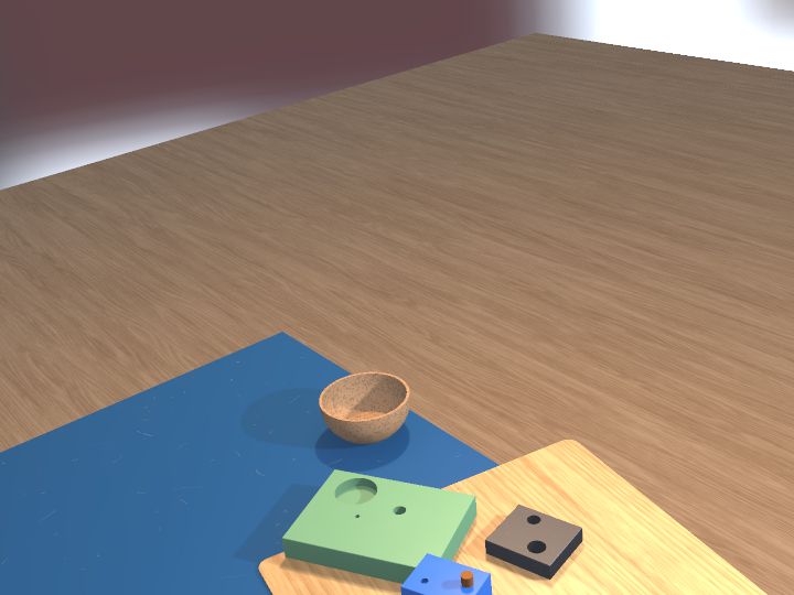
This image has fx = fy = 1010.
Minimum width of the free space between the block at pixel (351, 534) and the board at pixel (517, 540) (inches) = 1
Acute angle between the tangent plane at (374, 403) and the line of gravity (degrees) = 40
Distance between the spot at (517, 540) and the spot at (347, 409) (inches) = 13
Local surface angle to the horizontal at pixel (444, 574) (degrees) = 0
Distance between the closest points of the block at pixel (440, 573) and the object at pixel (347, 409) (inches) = 9
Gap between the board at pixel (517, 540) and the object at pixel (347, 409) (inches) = 7
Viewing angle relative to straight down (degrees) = 64
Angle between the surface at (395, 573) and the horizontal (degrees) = 90
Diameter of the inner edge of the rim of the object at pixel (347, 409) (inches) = 4
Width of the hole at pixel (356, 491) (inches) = 2
